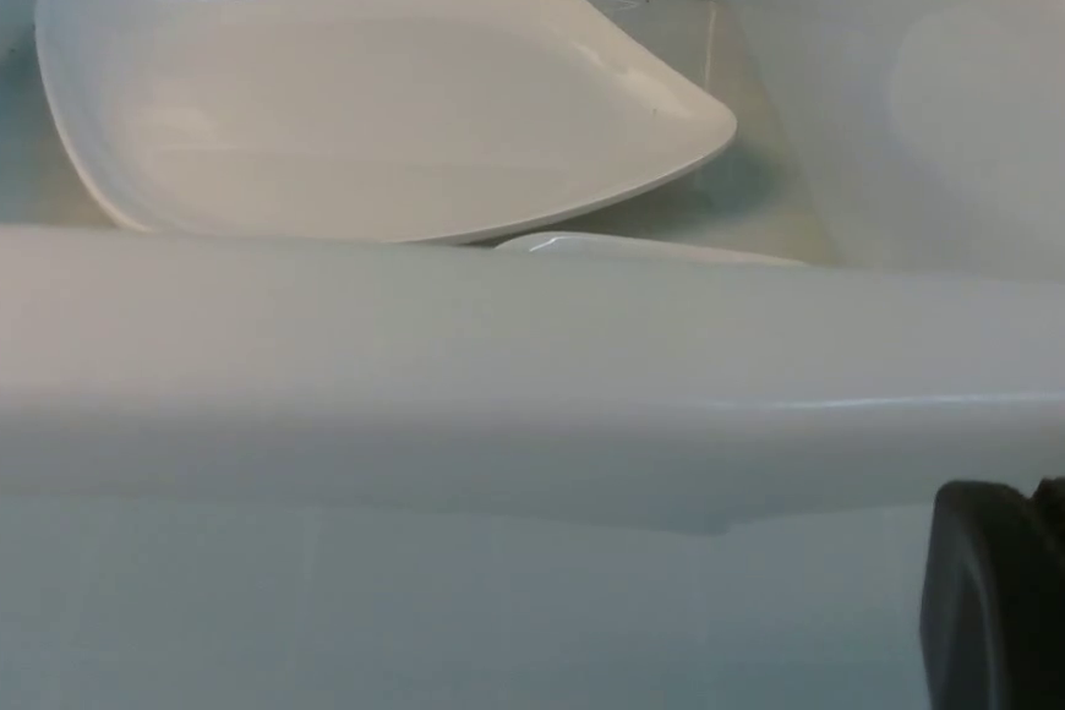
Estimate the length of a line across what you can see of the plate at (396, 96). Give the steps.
Real size ≈ 25.1 cm
Opposite edges: (58, 125), (676, 72)
Size in the image = √((676 - 58)² + (125 - 72)²) = 620 px
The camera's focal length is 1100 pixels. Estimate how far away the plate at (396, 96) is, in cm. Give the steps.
Depth = focal length × real size / size in the image = 1100 × 25.1 / 620 = 44.5 cm
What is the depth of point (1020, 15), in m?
0.30
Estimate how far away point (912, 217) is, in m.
0.35
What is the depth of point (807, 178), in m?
0.44
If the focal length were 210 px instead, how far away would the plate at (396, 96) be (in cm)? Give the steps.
Depth = focal length × real size / size in the image = 210 × 25.1 / 620 = 8.5 cm
